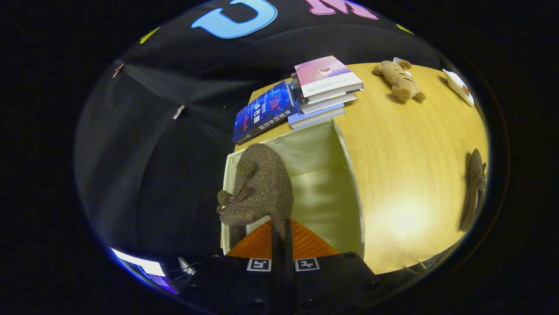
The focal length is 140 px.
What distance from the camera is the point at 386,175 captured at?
24.9 centimetres

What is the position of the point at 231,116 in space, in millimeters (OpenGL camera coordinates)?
(-348, 353, -865)

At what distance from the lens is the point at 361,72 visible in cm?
38.3

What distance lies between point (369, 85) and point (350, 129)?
229 millimetres

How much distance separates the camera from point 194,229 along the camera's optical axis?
652 millimetres

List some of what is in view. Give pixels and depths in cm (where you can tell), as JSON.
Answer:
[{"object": "table", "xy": [406, 166], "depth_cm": 22.8}, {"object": "open storage box", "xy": [349, 183]}, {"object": "brown shoe", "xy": [262, 188]}]

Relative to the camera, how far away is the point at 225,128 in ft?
2.86

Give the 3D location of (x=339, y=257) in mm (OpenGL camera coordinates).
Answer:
(34, -65, -63)

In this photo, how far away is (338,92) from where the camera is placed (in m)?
0.30

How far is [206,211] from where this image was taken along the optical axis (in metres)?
0.75

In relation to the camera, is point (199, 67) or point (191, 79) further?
point (191, 79)

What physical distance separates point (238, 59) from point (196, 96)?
0.38 metres

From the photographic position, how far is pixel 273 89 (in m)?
0.45

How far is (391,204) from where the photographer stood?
22.2cm

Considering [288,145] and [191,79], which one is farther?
[191,79]

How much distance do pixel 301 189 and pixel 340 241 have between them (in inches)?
6.59

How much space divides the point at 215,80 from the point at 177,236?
105.2 centimetres
